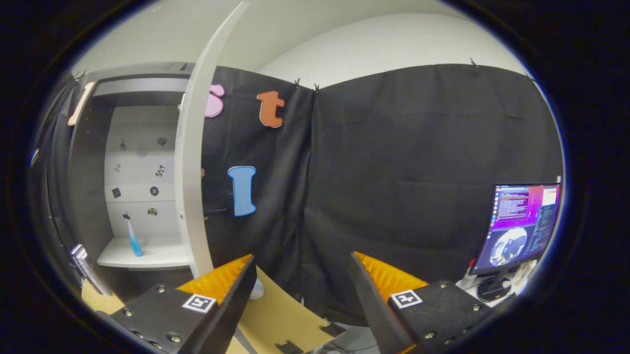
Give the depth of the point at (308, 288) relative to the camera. 1182 millimeters
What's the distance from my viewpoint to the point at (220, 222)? 959 millimeters
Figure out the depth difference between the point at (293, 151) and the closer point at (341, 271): 259 millimeters
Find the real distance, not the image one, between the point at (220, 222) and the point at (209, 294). 1049 millimeters
